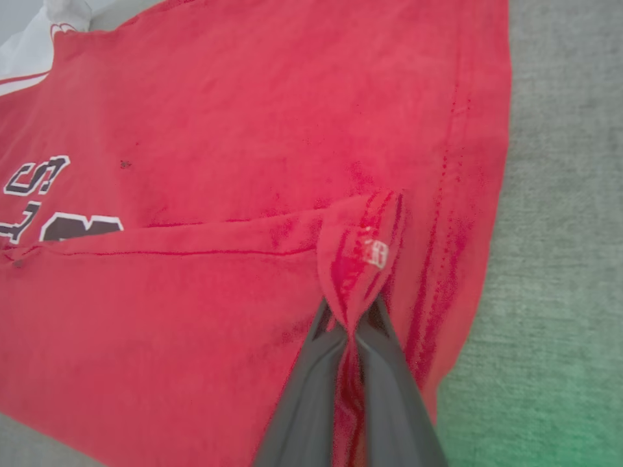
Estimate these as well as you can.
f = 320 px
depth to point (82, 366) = 5.4 in
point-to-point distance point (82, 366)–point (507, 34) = 8.2 in
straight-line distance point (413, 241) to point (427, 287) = 0.5 in
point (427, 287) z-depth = 3.6 in
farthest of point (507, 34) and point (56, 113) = point (56, 113)
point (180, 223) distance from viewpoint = 5.2 in
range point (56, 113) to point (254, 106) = 6.3 in
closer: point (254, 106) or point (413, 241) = point (413, 241)
